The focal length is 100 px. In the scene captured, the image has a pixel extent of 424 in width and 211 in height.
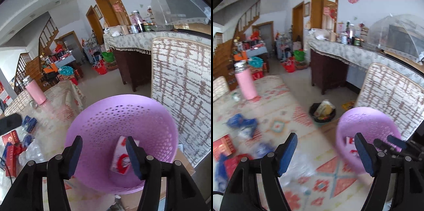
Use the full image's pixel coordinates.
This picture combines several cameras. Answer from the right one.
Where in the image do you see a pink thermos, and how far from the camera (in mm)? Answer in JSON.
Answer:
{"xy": [245, 81], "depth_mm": 335}

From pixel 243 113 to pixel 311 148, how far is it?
0.322 metres

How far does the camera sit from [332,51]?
3.433 feet

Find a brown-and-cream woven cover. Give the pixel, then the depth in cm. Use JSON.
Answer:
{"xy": [393, 97], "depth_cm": 40.4}

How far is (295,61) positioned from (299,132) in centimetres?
280.0

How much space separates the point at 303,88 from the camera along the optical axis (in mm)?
1841

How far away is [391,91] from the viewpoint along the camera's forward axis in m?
0.405

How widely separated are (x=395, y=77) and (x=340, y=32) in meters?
1.516

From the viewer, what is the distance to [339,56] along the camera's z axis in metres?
1.000

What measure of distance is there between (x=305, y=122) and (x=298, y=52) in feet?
9.142

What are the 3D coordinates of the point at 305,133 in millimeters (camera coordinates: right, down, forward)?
(-37, 78, 273)

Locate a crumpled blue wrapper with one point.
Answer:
(240, 122)

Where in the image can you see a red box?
(222,147)

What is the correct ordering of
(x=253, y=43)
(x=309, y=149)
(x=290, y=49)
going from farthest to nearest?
1. (x=290, y=49)
2. (x=253, y=43)
3. (x=309, y=149)

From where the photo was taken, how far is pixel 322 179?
176 millimetres

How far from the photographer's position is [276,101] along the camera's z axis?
38.3cm

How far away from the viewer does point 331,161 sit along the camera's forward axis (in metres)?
0.210

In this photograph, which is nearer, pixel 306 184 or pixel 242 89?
pixel 306 184

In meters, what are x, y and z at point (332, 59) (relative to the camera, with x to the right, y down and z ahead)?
(0.200, -0.681, 1.343)

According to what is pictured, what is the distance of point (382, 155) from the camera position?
6.4 centimetres

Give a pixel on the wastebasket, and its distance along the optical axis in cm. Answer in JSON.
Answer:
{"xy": [367, 120], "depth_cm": 34.4}

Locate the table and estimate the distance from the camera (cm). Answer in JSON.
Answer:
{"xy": [278, 123], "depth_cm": 29.9}

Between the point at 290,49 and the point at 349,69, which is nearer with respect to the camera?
the point at 349,69
